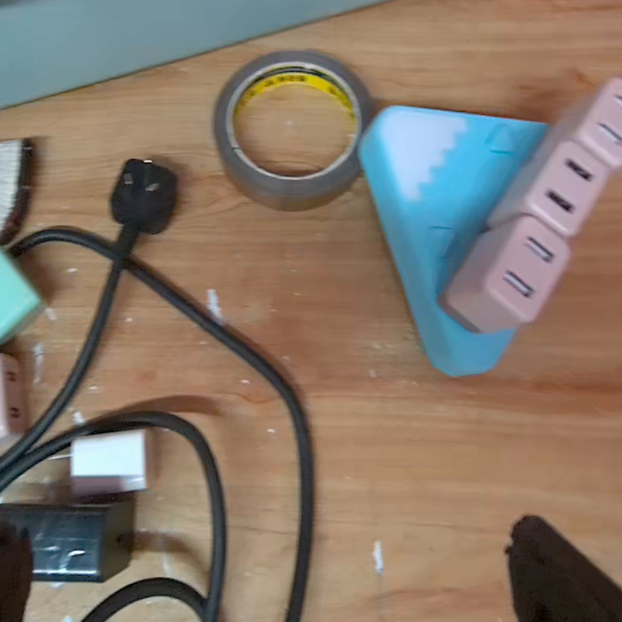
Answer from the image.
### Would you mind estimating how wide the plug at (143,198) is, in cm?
~3.6 cm

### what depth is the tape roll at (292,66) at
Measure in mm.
~335 mm

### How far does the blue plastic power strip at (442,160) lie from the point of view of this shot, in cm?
~27.5 cm

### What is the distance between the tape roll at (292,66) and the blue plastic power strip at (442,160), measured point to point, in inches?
~4.6 in

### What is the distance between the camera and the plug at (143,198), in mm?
~300 mm

